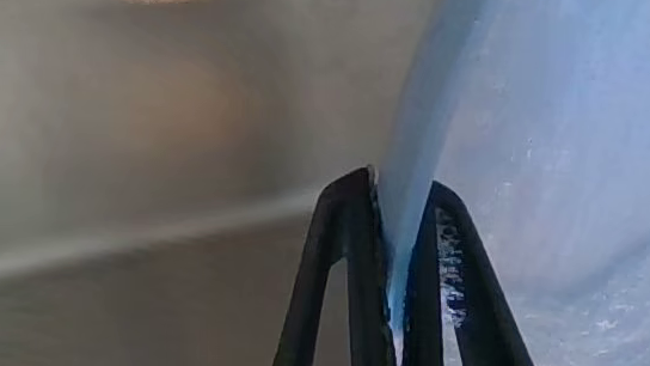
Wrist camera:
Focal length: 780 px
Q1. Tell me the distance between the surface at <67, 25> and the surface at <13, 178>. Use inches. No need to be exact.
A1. 3

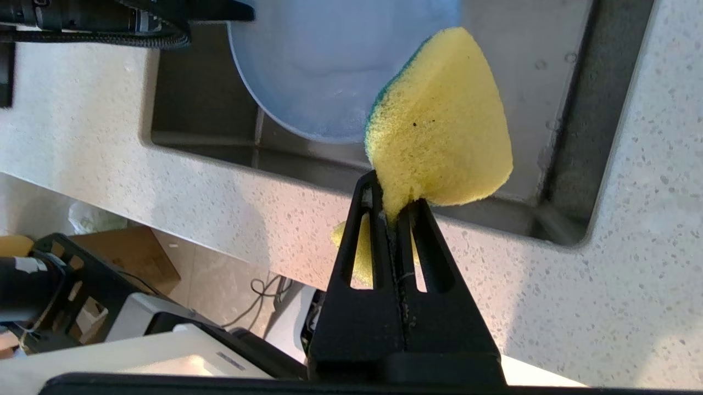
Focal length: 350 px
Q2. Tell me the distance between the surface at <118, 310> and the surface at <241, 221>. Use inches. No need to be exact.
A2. 10

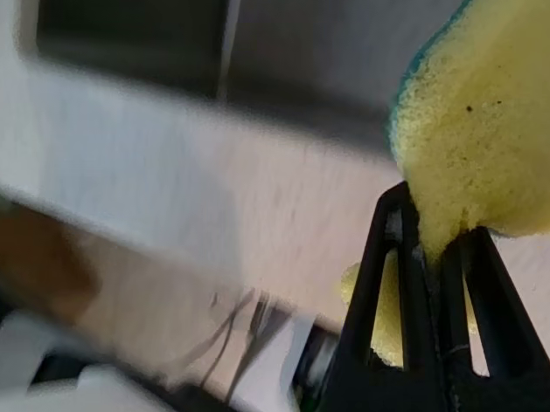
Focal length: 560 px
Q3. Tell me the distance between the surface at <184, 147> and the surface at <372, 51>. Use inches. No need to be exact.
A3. 9

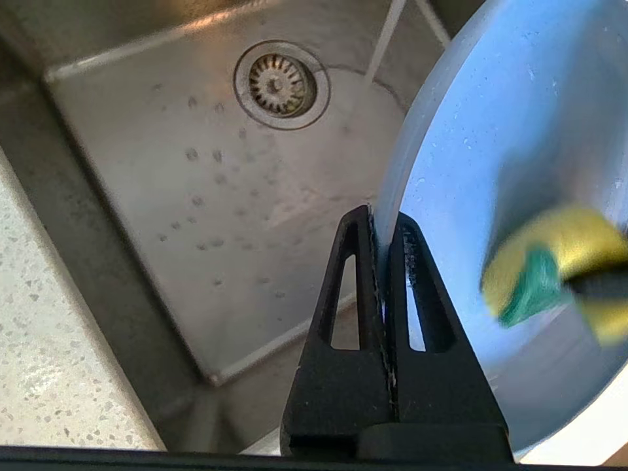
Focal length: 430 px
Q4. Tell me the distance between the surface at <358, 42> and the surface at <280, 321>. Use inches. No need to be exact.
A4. 15

